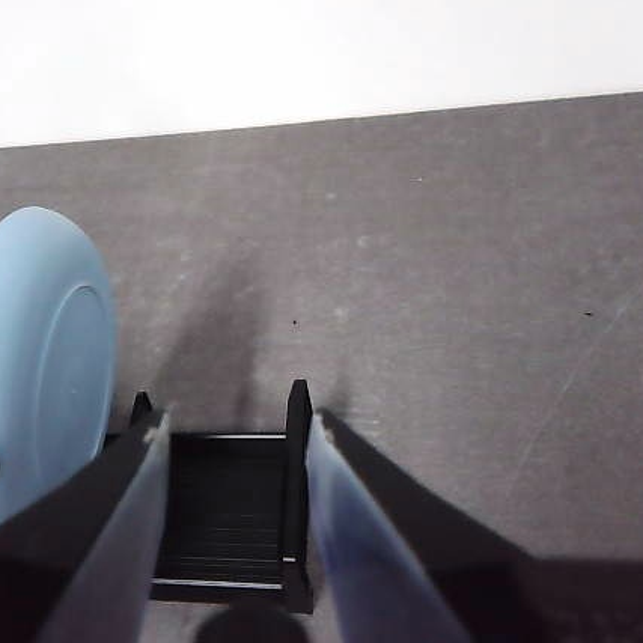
1. Give the horizontal offset in the image from the fingertips to the blue plate at (26,363). (in mm)
Left 103mm
2. How far ahead of the fingertips is the blue plate at (26,363), measured along the gripper's pointing direction in mm?
Around 187mm
